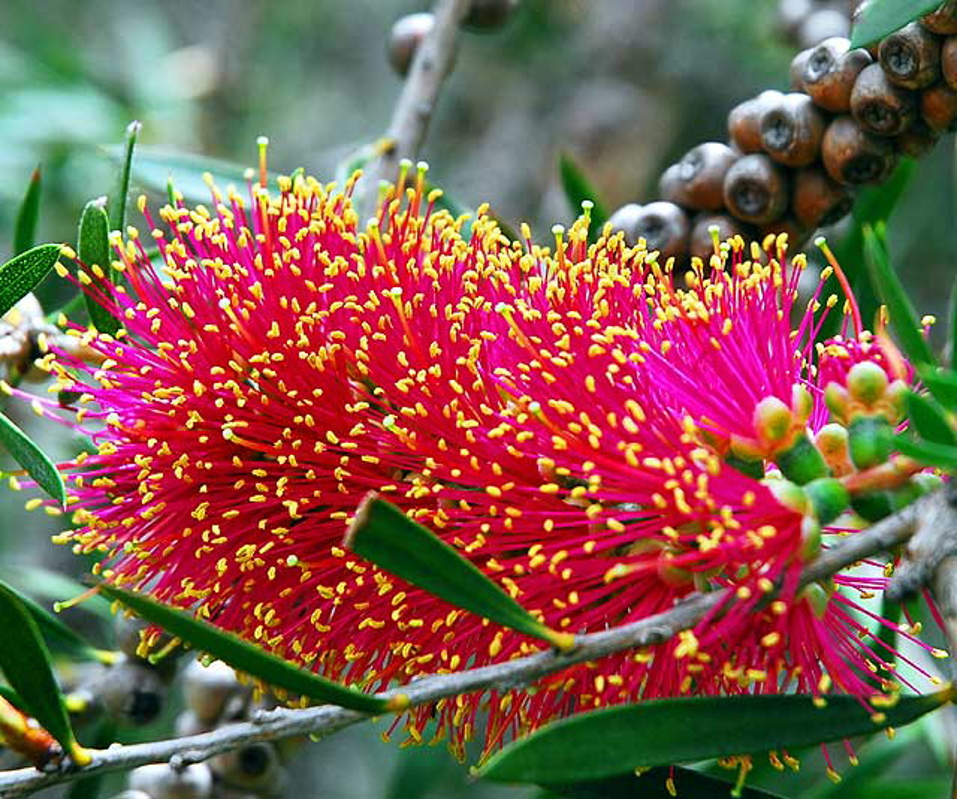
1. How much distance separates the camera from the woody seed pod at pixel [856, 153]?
7.6 inches.
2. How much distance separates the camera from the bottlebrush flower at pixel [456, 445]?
6.7 inches.
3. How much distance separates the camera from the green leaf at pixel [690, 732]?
5.9 inches.
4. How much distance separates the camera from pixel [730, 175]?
8.0 inches.
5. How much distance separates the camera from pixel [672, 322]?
6.8 inches.
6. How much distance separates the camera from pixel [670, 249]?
8.1 inches.
